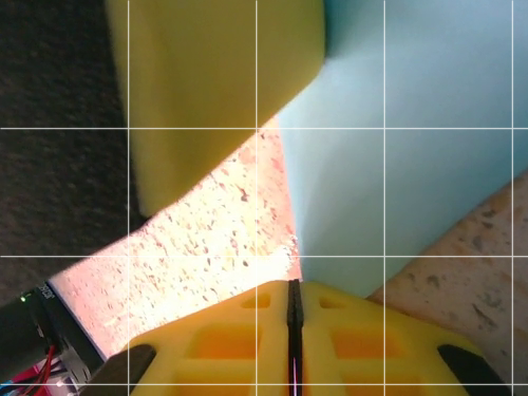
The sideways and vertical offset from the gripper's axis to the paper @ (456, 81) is 2 centimetres to the right and 6 centimetres up.
